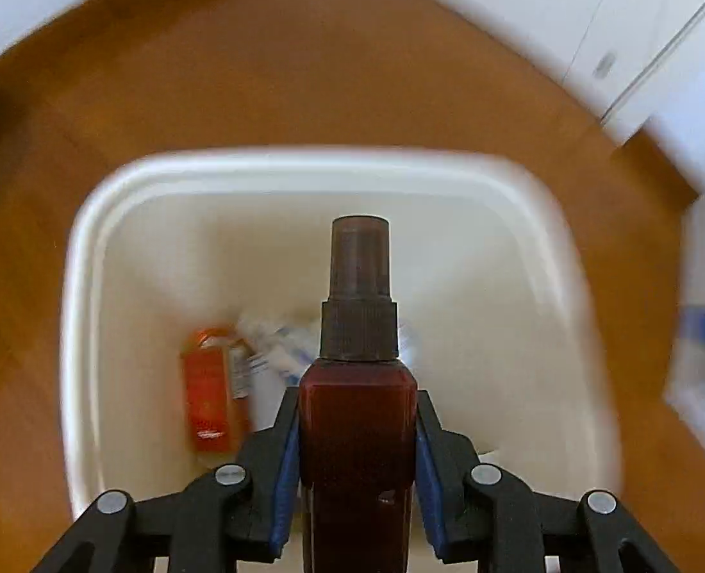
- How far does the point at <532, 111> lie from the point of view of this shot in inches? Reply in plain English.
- It's roughly 28.5 inches from the lens.
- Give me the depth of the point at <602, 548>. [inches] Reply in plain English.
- Depth: 1.8 inches.
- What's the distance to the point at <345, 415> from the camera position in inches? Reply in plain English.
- The camera is 3.7 inches from the point at <345, 415>.
